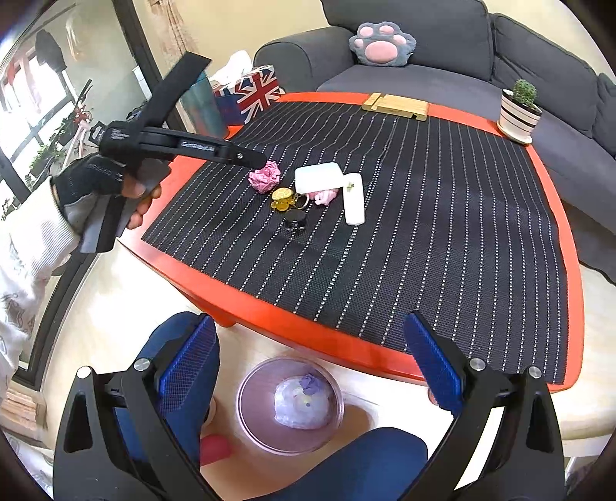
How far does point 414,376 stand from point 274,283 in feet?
0.495

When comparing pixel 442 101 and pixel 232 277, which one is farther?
pixel 442 101

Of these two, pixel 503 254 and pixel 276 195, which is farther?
pixel 276 195

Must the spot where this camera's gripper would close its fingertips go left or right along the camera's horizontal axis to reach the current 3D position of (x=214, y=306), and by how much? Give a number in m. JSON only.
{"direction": "left", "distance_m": 0.096}

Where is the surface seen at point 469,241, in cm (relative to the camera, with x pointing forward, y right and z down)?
(21.0, 17.2, -0.8)

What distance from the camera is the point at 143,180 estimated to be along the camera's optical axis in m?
0.164

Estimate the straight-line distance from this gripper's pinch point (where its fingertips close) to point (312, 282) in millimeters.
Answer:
88

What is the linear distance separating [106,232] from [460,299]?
1.124 ft

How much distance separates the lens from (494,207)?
0.224 metres

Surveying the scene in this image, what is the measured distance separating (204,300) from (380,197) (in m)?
0.228

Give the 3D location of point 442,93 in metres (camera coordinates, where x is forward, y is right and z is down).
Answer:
(0.516, 0.409, -0.474)

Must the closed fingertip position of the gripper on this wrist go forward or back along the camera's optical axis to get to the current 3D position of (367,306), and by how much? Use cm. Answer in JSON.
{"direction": "forward", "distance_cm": 6.7}

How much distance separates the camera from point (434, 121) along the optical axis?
35.2 centimetres

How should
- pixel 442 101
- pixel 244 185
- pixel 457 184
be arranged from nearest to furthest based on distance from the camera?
1. pixel 457 184
2. pixel 244 185
3. pixel 442 101

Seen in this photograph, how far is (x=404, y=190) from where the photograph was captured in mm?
263

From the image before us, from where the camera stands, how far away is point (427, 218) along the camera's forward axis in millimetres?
236

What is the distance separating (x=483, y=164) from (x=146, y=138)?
1.379 ft

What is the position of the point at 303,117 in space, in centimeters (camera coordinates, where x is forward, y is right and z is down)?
(41.3, -0.8, -25.8)

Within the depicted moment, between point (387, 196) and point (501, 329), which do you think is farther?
point (387, 196)

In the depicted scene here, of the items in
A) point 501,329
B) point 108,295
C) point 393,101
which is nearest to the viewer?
point 501,329

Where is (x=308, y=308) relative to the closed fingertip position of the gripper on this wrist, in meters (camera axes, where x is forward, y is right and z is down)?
(0.074, 0.000, 0.015)

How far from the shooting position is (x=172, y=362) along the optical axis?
0.069m

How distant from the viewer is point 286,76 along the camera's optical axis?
0.618m

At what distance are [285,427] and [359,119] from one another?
2.291 feet

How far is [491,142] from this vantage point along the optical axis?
0.993 ft

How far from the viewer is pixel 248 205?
29.4cm

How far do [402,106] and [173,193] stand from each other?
44.8cm
